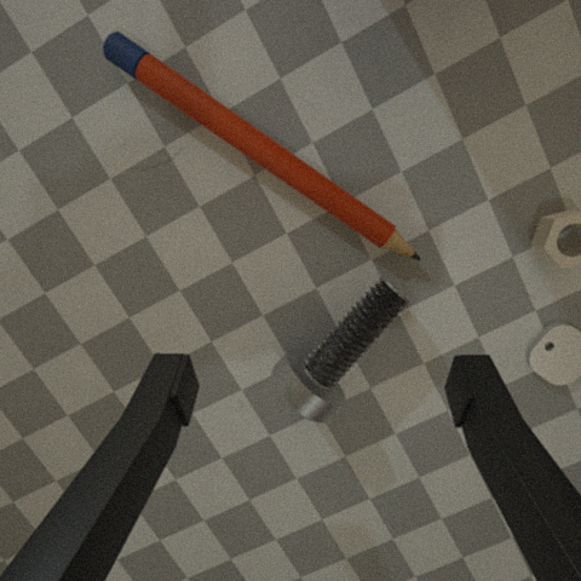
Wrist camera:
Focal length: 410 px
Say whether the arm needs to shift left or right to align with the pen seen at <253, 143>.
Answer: left
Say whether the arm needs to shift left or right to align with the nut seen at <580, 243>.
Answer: right
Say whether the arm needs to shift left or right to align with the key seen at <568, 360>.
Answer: right
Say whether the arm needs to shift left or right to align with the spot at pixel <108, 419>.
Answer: left
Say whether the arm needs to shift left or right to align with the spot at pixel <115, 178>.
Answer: left
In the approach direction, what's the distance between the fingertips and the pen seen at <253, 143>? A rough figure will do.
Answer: 3 in
